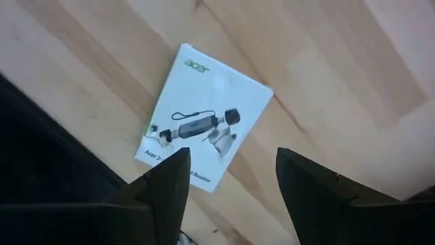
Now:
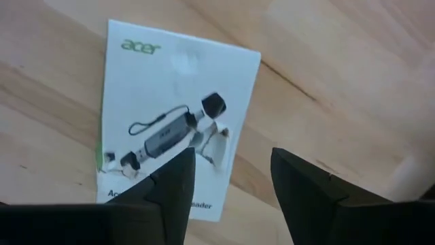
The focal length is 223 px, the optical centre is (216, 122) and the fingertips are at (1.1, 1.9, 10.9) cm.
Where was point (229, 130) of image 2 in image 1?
[237, 136]
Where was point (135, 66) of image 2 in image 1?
[189, 77]
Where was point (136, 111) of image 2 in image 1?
[181, 105]
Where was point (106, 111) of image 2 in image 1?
[161, 99]
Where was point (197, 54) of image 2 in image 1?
[231, 81]
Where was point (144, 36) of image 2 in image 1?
[201, 60]
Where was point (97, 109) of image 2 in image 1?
[154, 94]
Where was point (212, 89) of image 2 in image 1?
[234, 106]
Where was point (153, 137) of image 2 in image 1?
[186, 125]
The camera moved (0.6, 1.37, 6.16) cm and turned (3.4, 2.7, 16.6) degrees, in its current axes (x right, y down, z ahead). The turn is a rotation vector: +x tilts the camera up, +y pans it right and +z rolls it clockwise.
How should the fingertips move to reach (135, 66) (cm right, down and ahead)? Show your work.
Match in image 1: (189, 77)
Lens distortion: small
Without the rotation = (189, 77) rotated by (-3.4, -2.7, -16.6) degrees = (169, 101)
Parallax in y = 101 - 66 = 35 px
Pixels from centre = 101 - 122 = -21 px
Depth = (focal length * move down - pixels from centre * move ahead) / parallax = (223 * 1.37 - (-21) * 6.16) / 35 = (305.51 - (-129.36)) / 35 = 434.87 / 35 = 12.4 cm
Right of the camera = (x - centre x) * depth / focal length = (135 - 216) * 12.4 / 223 = -4.5 cm
Down from the camera = (y - centre y) * depth / focal length = (66 - 122) * 12.4 / 223 = -3.1 cm
From the fingertips = (right, down, depth) - fingertips = (-4.5, -3.1, 12.4) - (1.1, 1.9, 10.9) = (-5.6, -5.0, 1.5) cm
Would closing now pinch that exact spot? no
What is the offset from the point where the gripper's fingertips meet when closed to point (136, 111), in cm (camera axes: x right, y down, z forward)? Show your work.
Match in image 1: (181, 105)
Lens distortion: small
Without the rotation = (181, 105) rotated by (-3.4, -2.7, -16.6) degrees = (169, 130)
Parallax in x = 169 - 136 = 33 px
Pixels from centre = 169 - 216 = -47 px
Depth = (focal length * move right - pixels from centre * move ahead) / parallax = (223 * 0.6 - (-47) * 6.16) / 33 = (133.8 - (-289.52)) / 33 = 423.32 / 33 = 12.8 cm
Right of the camera = (x - centre x) * depth / focal length = (136 - 216) * 12.8 / 223 = -4.6 cm
Down from the camera = (y - centre y) * depth / focal length = (111 - 122) * 12.8 / 223 = -0.6 cm
From the fingertips = (right, down, depth) - fingertips = (-4.6, -0.6, 12.8) - (1.1, 1.9, 10.9) = (-5.7, -2.5, 1.9) cm
Would closing now pinch that exact spot? no
